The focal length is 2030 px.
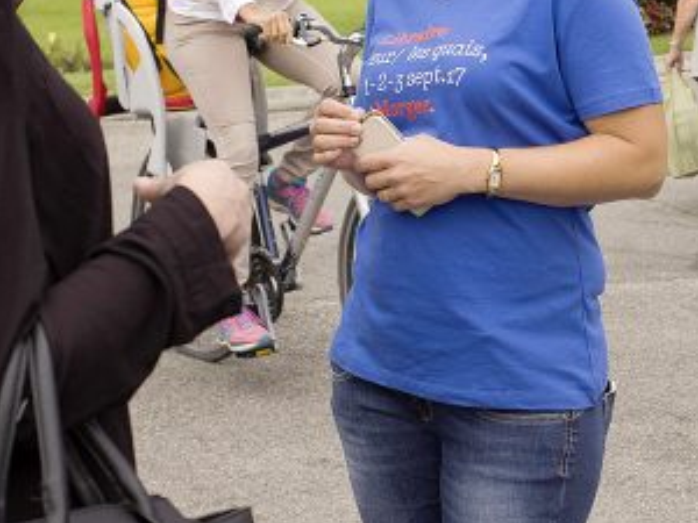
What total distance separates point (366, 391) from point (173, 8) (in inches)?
200

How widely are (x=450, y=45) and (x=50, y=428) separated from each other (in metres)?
1.52

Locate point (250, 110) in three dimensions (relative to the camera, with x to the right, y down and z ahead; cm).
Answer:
(-39, -61, 826)

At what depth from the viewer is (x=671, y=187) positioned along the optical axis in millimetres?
12137

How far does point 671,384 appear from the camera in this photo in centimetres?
738

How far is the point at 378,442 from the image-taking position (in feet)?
10.9

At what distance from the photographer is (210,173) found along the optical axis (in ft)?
7.29

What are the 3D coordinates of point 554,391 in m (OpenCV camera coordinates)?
(0.32, 0.21, 3.19)

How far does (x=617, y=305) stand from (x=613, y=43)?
18.2 ft

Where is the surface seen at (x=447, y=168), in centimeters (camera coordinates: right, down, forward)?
(16, -15, 320)

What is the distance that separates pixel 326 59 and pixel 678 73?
3.06 m

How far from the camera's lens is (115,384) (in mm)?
2044

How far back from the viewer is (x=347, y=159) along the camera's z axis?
11.1ft

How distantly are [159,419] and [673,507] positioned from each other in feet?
6.67

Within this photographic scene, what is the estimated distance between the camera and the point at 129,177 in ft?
40.0

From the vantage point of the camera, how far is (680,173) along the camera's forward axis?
10.4m

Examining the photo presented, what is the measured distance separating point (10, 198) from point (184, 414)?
5.33m

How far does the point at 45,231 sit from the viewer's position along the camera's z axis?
210 centimetres
